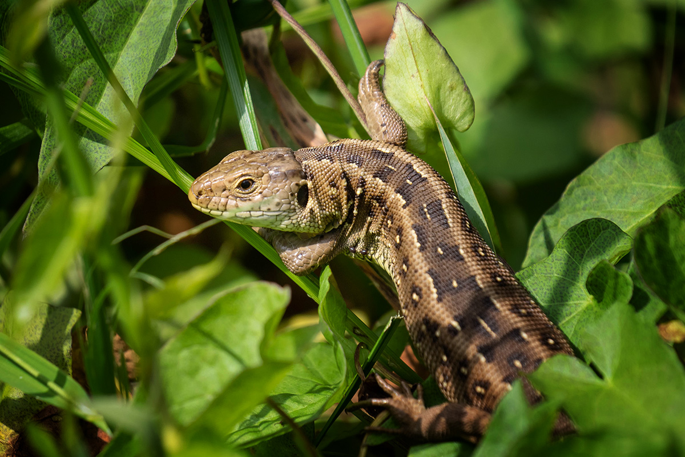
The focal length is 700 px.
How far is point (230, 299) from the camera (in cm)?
6.8
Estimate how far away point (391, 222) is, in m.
0.103
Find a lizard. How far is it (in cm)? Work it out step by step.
Location: (413, 255)
Edge pixels: (270, 148), (572, 430)
Apparent span = √((572 − 270)² + (430 − 148)²) = 413 px
Physical span ≈ 5.8 cm
Depth = focal length × physical span ÷ apparent span = 700 × 5.8 ÷ 413 = 9.8 cm
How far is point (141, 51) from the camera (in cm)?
9.1
